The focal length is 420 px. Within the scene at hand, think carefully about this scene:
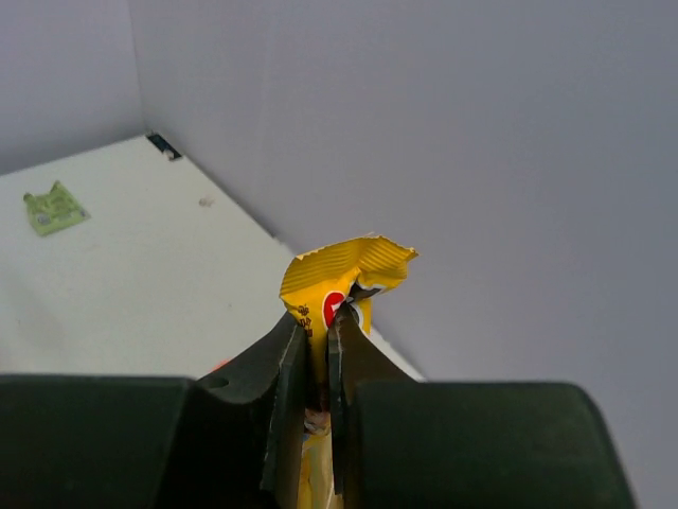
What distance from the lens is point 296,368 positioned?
97 millimetres

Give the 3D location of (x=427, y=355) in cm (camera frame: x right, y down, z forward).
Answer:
(15.2, 16.4, 71.6)

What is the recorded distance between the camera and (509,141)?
1.509ft

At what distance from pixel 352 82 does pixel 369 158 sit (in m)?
0.106

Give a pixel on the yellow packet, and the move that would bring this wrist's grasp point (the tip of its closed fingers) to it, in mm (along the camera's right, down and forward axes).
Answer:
(345, 271), offset (8, -13, -19)

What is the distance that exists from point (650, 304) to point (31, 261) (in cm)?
89.3

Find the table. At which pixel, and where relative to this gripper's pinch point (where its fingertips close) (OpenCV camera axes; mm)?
[159, 285], offset (-308, 27, 574)

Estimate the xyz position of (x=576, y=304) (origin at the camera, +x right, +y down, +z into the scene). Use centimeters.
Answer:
(28.3, 5.2, 49.1)

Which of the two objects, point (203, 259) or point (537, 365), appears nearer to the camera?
point (537, 365)

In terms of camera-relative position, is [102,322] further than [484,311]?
Yes

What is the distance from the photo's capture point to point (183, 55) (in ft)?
2.590

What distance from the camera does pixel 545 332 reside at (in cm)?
53.6

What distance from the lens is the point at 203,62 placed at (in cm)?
75.8

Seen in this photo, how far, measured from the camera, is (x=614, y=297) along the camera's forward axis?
0.457 m

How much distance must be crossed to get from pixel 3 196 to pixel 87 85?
0.916ft

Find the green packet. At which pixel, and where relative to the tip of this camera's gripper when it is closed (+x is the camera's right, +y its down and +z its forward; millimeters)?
(54, 206), offset (-532, -120, 626)

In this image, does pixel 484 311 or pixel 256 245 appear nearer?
pixel 484 311

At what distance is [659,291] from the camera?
424 millimetres

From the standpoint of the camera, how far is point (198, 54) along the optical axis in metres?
0.757

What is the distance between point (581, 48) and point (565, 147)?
9.2cm
